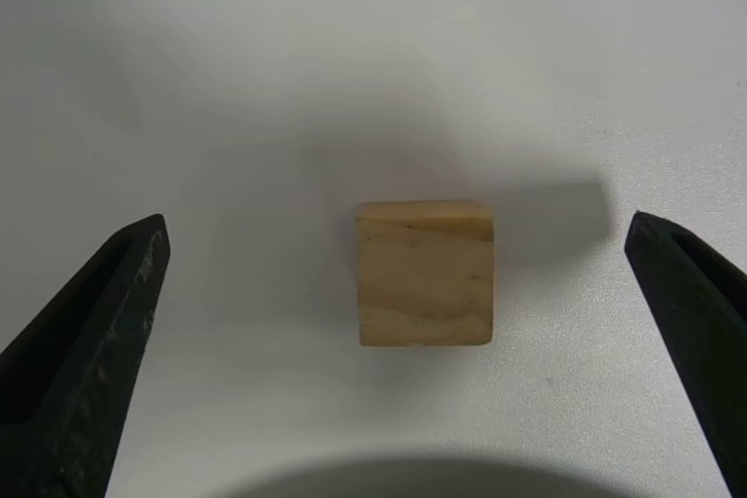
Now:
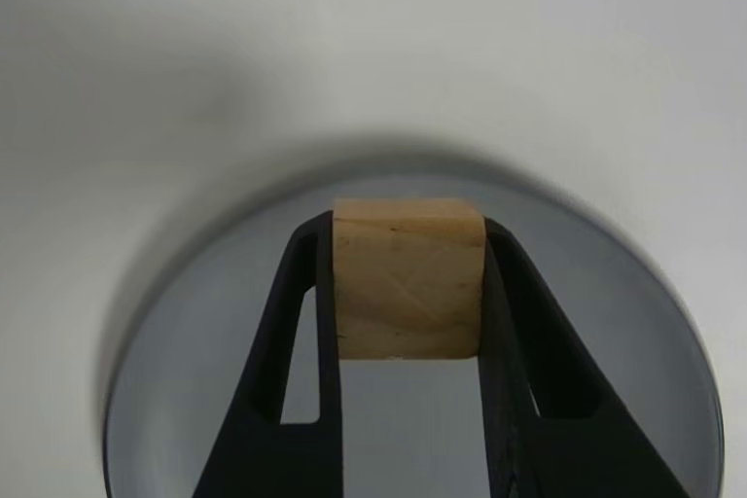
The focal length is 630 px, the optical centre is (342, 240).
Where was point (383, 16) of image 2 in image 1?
hidden
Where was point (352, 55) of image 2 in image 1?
hidden
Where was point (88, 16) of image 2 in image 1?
out of view
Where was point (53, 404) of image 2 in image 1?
out of view
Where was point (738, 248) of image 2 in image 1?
out of view
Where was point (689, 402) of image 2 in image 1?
out of view
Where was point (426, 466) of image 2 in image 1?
out of view
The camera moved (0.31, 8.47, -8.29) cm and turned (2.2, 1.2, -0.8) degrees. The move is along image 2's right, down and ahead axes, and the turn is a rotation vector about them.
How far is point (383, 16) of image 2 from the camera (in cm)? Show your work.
Same point in image 1: hidden, so can't triangulate
Depth ~ 22.8 cm
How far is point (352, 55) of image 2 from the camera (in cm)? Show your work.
Same point in image 1: hidden, so can't triangulate
Depth ~ 23.1 cm
